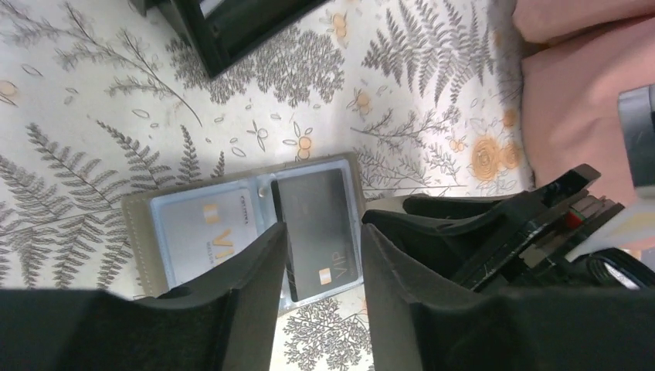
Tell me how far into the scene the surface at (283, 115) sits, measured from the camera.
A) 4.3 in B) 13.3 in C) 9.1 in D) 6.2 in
C

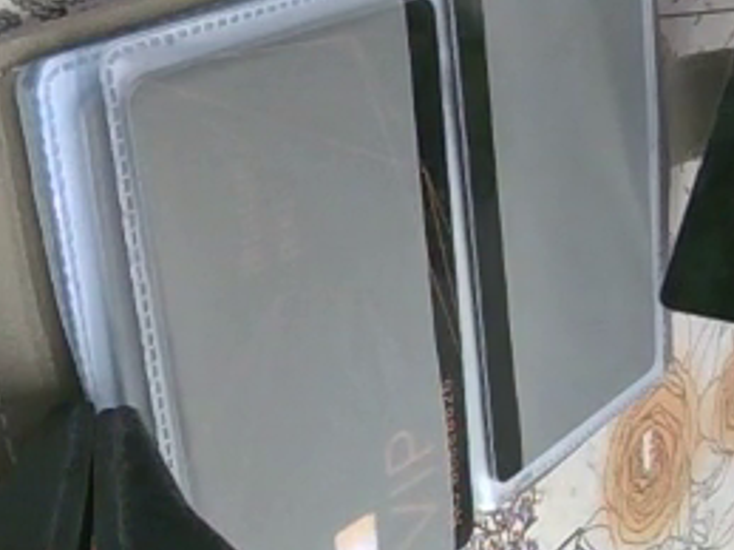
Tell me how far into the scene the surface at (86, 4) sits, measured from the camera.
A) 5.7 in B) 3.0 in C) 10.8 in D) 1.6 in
A

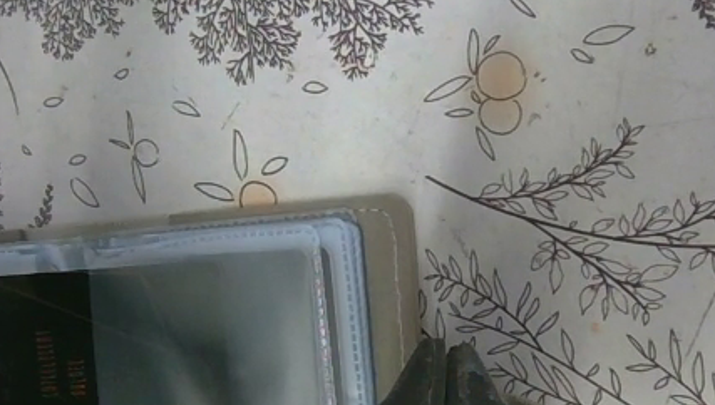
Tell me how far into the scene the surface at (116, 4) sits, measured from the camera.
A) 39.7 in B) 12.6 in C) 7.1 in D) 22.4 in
C

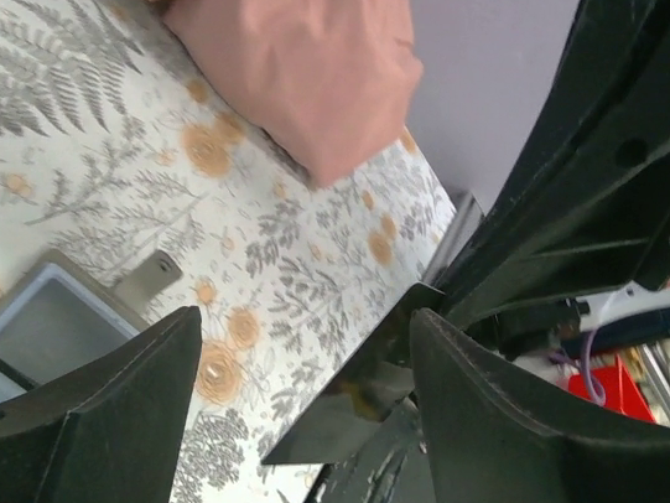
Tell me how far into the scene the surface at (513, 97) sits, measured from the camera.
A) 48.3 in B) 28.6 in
B

